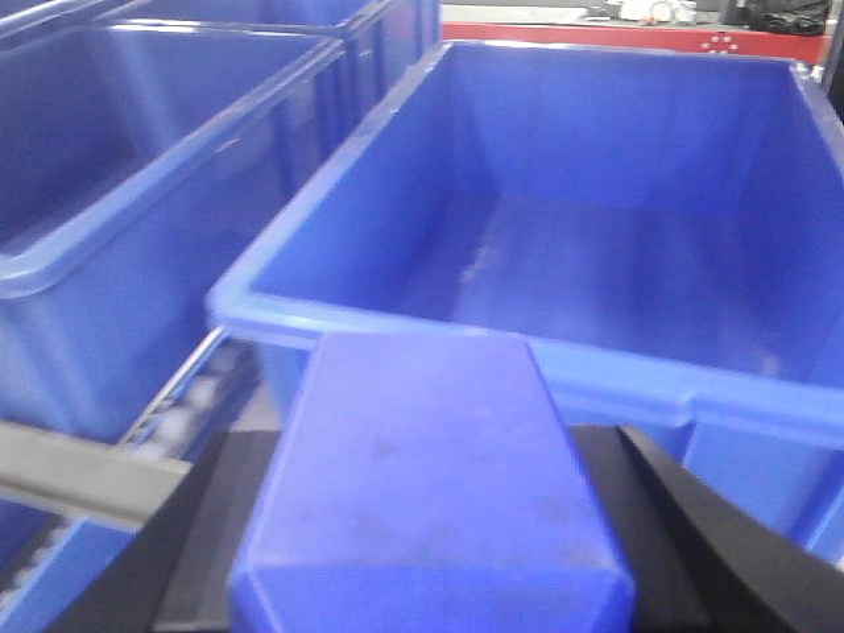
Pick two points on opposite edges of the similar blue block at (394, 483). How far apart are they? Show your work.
Real size ≈ 3.8 cm
Edges: (264, 483), (588, 483)
Apparent size = 588 - 264 = 324 px
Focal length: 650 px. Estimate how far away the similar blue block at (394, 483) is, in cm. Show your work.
Depth = focal length × real size / apparent size = 650 × 3.8 / 324 = 7.6 cm
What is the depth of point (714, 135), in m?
0.647
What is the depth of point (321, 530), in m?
0.069
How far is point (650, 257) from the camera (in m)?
0.641
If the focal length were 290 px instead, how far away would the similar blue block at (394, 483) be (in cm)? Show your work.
Depth = focal length × real size / apparent size = 290 × 3.8 / 324 = 3.4 cm
